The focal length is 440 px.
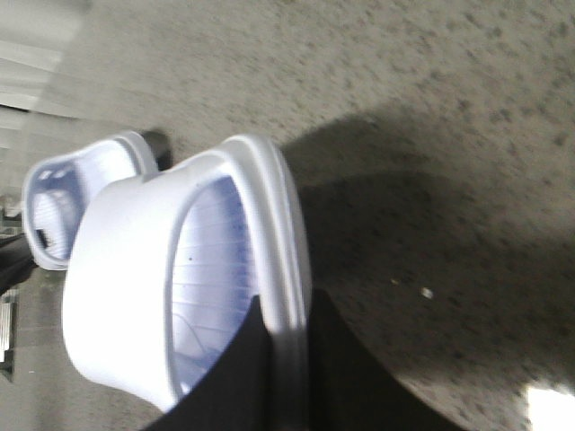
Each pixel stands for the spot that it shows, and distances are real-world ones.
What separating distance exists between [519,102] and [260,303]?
103 mm

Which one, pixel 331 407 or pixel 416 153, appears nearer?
pixel 331 407

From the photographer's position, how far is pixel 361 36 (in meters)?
0.20

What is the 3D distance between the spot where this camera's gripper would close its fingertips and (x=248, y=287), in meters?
0.05

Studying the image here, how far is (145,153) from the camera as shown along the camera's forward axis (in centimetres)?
33.0

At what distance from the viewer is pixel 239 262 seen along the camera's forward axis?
6.61 inches

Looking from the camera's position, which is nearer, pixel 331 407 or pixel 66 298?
pixel 331 407

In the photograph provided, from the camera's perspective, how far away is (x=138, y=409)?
0.34 m

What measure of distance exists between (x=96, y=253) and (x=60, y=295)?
474 millimetres

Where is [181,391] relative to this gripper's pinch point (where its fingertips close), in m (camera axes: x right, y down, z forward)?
(-0.032, 0.021, 0.010)

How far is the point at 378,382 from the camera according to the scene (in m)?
0.07

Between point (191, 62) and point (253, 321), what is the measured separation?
27.5 cm

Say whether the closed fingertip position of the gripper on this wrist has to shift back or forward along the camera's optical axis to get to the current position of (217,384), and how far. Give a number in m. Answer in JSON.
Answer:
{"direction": "back", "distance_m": 0.042}

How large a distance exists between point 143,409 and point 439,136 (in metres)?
0.30

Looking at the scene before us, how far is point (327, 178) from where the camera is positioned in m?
0.20

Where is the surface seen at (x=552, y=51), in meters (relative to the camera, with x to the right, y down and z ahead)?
(0.079, -0.046, 0.133)

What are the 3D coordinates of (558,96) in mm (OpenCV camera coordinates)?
(79, -32, 131)

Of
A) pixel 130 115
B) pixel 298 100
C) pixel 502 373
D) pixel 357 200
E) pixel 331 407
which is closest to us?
pixel 331 407

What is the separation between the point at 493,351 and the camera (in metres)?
0.14

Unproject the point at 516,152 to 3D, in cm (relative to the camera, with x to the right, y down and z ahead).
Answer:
(7.0, -1.7, 13.9)

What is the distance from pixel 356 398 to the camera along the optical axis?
0.224ft

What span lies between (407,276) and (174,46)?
0.932ft

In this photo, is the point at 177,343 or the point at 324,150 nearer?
the point at 177,343

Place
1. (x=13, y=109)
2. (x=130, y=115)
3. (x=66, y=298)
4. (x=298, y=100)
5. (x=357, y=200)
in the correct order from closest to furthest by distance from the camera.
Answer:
(x=66, y=298), (x=357, y=200), (x=298, y=100), (x=130, y=115), (x=13, y=109)

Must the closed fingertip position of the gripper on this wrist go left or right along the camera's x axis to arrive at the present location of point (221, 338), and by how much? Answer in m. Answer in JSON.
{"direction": "left", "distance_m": 0.026}

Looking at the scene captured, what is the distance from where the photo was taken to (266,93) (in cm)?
25.0

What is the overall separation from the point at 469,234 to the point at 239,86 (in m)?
0.18
